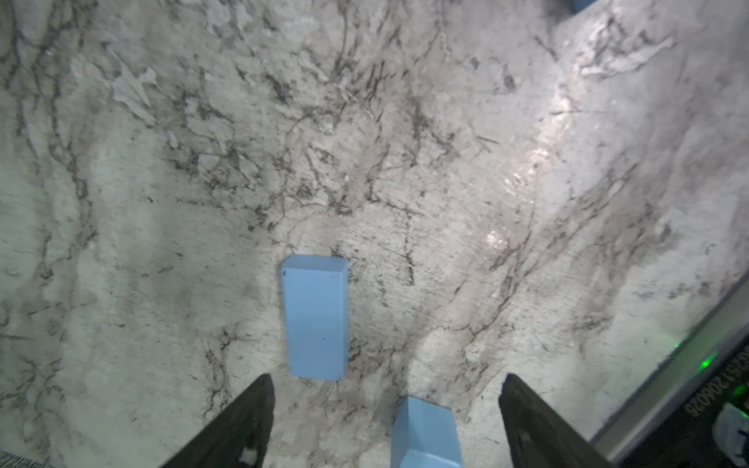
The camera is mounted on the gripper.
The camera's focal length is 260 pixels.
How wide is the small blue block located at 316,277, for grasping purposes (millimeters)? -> Approximately 29 millimeters.
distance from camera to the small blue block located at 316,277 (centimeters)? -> About 11.7 centimeters.
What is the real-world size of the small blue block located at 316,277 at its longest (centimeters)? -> Approximately 6.1 centimeters.
